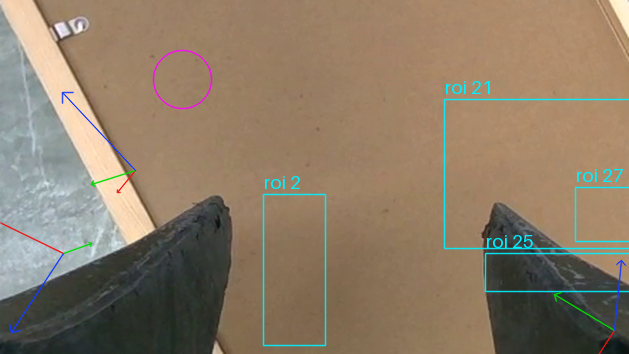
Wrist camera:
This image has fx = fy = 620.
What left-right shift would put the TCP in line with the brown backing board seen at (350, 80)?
left 1.3 cm
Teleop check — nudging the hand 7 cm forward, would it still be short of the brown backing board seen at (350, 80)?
yep
